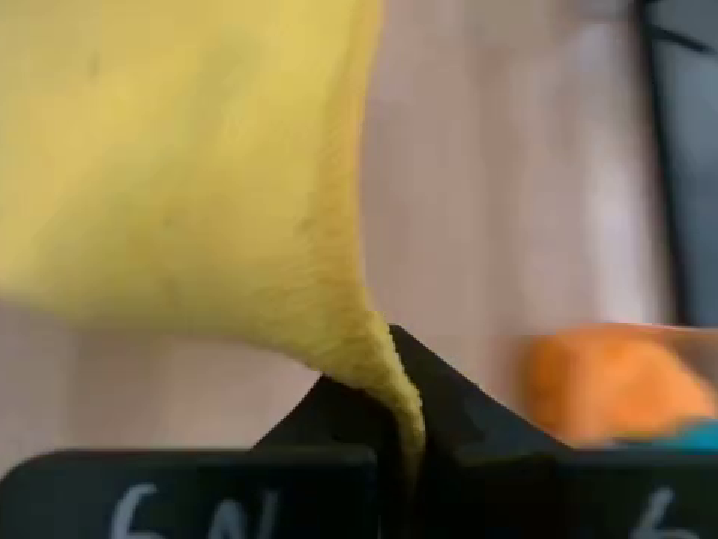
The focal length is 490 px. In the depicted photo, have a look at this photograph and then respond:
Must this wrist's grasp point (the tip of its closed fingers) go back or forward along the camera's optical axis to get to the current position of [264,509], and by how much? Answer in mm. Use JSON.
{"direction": "back", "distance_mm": 73}

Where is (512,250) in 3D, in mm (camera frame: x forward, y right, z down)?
(404, 125, -15)

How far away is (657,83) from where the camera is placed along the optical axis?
53.4 cm

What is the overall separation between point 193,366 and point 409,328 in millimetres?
148

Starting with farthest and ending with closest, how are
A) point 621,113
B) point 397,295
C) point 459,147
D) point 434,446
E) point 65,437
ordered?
point 621,113 > point 459,147 > point 397,295 > point 65,437 > point 434,446

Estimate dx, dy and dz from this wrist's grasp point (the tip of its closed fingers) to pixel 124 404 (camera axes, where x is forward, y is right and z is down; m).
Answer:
(0.142, -0.130, 0.053)

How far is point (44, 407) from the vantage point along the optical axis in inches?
9.21

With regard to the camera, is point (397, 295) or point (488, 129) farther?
point (488, 129)

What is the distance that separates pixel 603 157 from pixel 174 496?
0.527 meters

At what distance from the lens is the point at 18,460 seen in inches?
8.90

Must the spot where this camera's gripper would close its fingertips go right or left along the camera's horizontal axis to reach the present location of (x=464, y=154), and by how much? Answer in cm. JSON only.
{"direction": "right", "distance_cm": 7.8}

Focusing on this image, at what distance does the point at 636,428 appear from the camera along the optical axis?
38.9 cm

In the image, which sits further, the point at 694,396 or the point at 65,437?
the point at 694,396

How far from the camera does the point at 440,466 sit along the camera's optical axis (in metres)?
0.066

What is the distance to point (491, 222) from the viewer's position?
398 mm

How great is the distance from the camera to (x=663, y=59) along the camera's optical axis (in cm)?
53.4

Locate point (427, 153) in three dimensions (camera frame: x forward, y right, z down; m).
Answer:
(0.377, 0.052, -0.089)

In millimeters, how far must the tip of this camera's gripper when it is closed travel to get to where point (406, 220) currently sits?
255

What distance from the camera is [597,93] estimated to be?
49.4 cm

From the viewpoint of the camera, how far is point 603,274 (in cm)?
45.3

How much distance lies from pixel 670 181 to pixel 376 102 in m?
0.350

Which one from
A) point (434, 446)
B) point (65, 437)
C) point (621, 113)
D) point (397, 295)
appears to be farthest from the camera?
point (621, 113)

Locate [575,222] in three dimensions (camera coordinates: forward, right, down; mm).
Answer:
(446, 194, -42)

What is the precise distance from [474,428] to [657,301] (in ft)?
1.654

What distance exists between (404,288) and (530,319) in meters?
0.122

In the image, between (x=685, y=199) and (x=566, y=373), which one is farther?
(x=685, y=199)

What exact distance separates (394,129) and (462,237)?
0.097m
